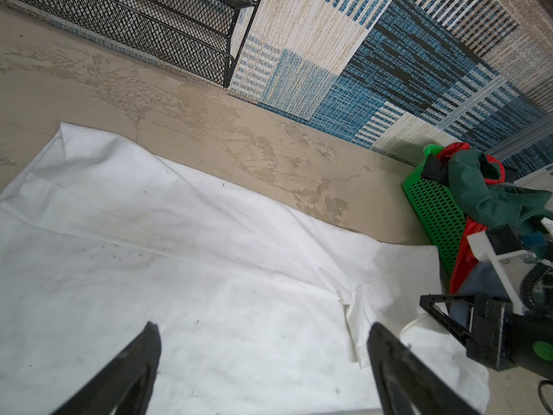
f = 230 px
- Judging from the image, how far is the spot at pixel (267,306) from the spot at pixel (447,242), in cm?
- 42.5 centimetres
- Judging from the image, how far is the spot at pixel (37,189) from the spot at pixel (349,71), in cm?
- 52.4 centimetres
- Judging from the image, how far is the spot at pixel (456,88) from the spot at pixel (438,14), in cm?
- 18.3 centimetres
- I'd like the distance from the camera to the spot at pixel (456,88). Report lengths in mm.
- 532 millimetres
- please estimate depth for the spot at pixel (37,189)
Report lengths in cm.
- 22.4 centimetres
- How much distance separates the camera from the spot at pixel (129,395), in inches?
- 2.9 inches
